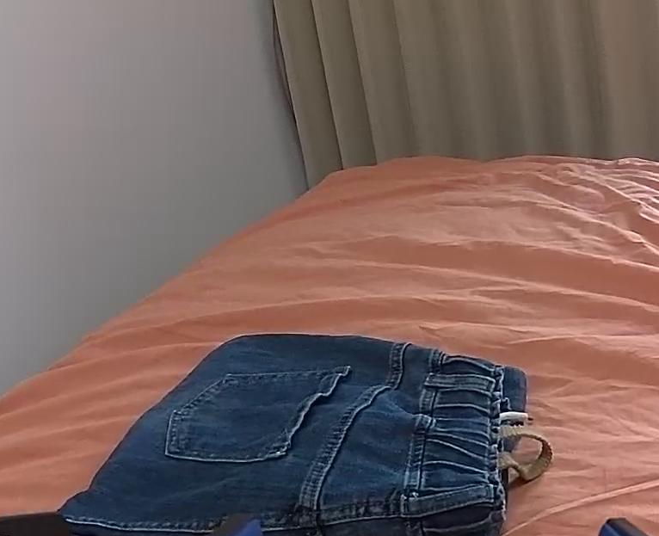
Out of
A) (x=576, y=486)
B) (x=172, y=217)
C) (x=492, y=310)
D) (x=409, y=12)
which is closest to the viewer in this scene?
(x=576, y=486)

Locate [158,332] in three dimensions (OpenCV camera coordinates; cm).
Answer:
(-21.2, 7.4, 77.4)

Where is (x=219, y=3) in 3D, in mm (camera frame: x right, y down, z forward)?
(-347, -798, 1809)

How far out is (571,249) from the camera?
2.382ft

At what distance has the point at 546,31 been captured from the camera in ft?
5.435

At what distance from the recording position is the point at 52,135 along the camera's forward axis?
1279 mm

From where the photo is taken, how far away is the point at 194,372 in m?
0.615

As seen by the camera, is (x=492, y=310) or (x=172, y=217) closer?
(x=492, y=310)

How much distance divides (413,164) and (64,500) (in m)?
1.040

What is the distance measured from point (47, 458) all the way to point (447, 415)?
39.0cm

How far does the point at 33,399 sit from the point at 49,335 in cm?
61.1

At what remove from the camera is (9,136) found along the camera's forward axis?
3.842ft

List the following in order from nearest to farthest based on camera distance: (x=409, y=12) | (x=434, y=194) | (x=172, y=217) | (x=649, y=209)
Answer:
(x=649, y=209)
(x=434, y=194)
(x=172, y=217)
(x=409, y=12)

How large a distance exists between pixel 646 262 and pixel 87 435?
2.139 ft

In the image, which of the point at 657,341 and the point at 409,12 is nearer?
the point at 657,341

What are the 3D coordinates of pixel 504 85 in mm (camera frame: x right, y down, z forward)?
(488, -542, 1775)

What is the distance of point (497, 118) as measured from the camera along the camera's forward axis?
1.821 m

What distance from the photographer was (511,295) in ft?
2.226

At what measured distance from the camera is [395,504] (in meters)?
0.376

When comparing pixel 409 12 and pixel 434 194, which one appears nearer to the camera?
pixel 434 194

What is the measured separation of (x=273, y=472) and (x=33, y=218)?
103.1cm

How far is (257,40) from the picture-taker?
1989 mm

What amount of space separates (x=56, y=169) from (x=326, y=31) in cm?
103.0
